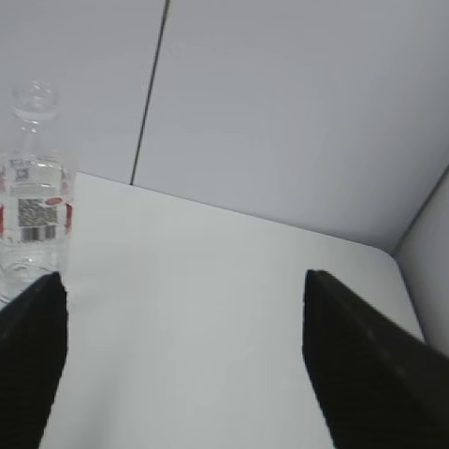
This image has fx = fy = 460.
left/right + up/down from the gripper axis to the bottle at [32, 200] left by 4.3 in and down by 2.5 in
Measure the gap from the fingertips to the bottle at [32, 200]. 9.8 in
